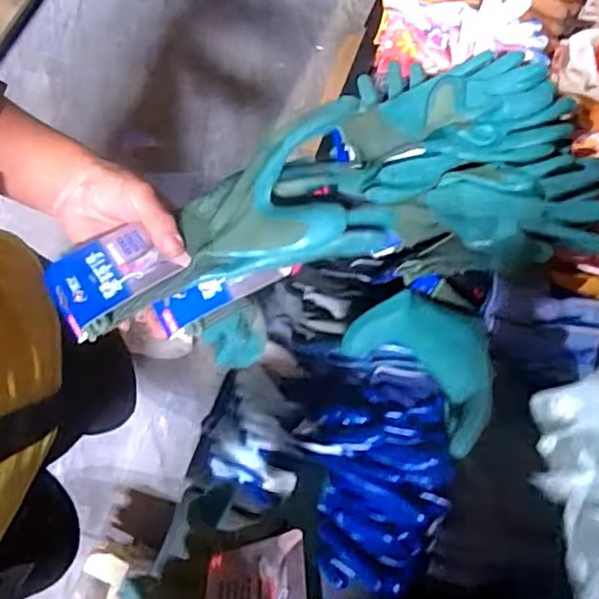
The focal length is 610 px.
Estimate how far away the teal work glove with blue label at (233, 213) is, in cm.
43.9
